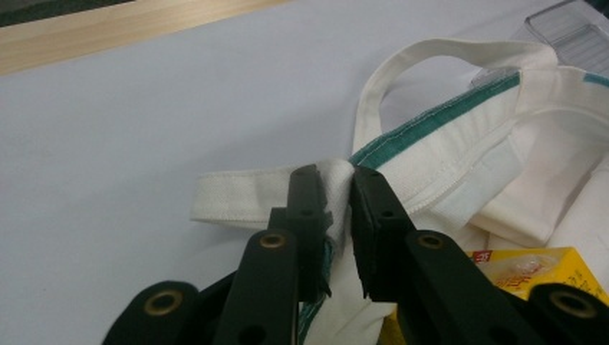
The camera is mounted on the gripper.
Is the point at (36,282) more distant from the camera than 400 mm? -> no
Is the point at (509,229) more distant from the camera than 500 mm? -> no
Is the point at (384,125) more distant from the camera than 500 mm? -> no
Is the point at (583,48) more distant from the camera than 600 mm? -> no
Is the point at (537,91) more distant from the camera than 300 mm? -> no
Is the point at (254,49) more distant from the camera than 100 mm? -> yes
